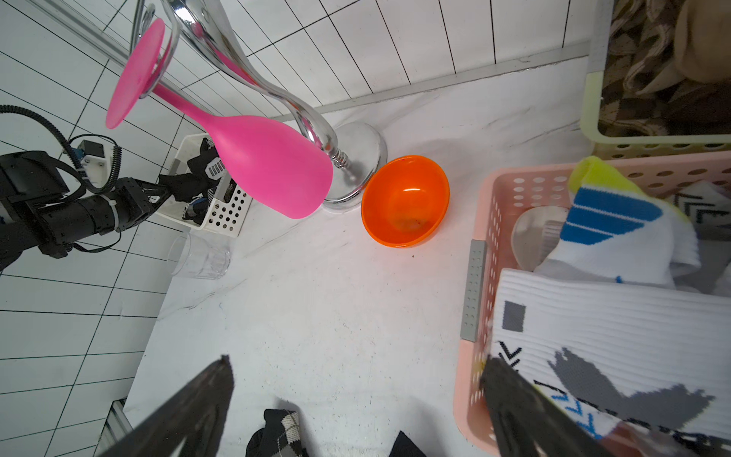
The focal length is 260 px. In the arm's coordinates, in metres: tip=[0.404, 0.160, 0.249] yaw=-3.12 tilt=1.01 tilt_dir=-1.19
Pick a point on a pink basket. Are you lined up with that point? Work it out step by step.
Pink basket: pixel (466, 376)
Where the gripper would land if lowered straight down: (460, 365)
Error right in the picture ~ 0.018 m
Error up in the picture ~ -0.006 m
Picture right, in the arm's axes = (cos(yaw), sin(yaw)) = (cos(-3.12), sin(-3.12)) = (-1.000, -0.022)
Picture up, in the arm's axes = (-sin(yaw), cos(yaw)) = (0.022, -1.000)
Move = error right * picture right + error up * picture up = 0.018 * (-1.000, -0.022) + (-0.006) * (0.022, -1.000) = (-0.018, 0.006) m
Target = tip + move = (0.404, 0.160) + (-0.018, 0.006) = (0.386, 0.166) m
Distance to move = sqrt((-0.018)**2 + 0.006**2) = 0.019 m
Lined up (within 0.02 m)? 0.019 < 0.02, so yes
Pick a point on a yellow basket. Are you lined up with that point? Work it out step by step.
Yellow basket: pixel (589, 107)
Where the gripper would land if lowered straight down: (460, 365)
Error right in the picture ~ 0.148 m
Error up in the picture ~ 0.182 m
Picture right, in the arm's axes = (cos(yaw), sin(yaw)) = (cos(-3.12), sin(-3.12)) = (-1.000, -0.022)
Picture up, in the arm's axes = (-sin(yaw), cos(yaw)) = (0.022, -1.000)
Move = error right * picture right + error up * picture up = 0.148 * (-1.000, -0.022) + 0.182 * (0.022, -1.000) = (-0.144, -0.185) m
Target = tip + move = (0.404, 0.160) + (-0.144, -0.185) = (0.260, -0.025) m
Distance to move = sqrt((-0.144)**2 + (-0.185)**2) = 0.234 m
Lined up (within 0.02 m)? 0.234 >= 0.02, so no
